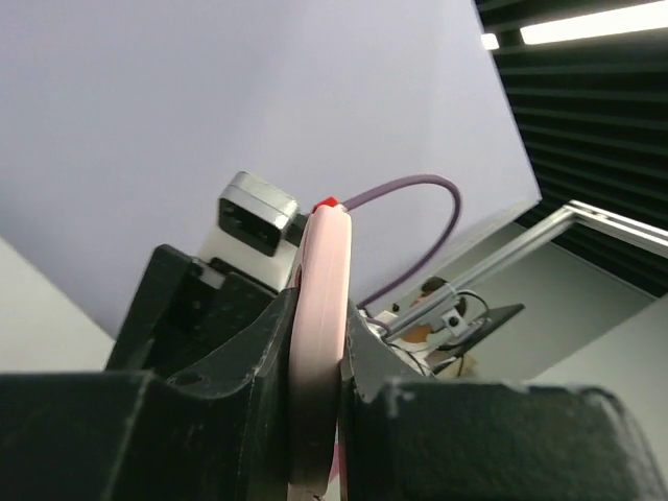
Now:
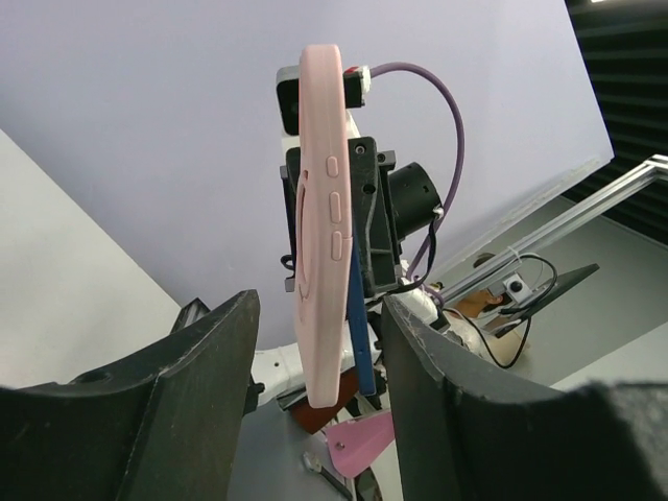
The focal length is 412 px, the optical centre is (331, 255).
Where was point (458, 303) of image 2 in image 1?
[401, 336]
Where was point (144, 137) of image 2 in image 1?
[86, 178]
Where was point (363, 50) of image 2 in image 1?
[308, 99]
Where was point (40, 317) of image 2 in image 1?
out of view
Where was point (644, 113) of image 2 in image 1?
[574, 145]
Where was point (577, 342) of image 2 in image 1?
[520, 359]
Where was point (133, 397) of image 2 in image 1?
on the gripper
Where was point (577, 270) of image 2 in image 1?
[506, 308]
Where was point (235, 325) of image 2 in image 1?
on the gripper
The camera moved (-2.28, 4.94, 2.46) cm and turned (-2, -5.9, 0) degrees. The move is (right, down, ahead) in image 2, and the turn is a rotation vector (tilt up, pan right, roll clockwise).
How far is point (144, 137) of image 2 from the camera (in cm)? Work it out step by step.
Same point in image 1: (86, 178)
Lens distortion: small
Without the rotation = (86, 178) rotated by (2, 5.9, 0) degrees = (139, 168)
Disparity in y = 168 - 137 = 31 px
Pixels from centre = 168 - 255 = -87 px
Depth = (focal length * move down - pixels from centre * move ahead) / disparity = (412 * 4.94 - (-87) * 2.46) / 31 = (2035.28 - (-214.02)) / 31 = 2249.3 / 31 = 72.6 cm
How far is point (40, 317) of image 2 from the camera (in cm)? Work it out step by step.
Same point in image 1: out of view, so can't triangulate
Estimated depth ≈ 50.0 cm
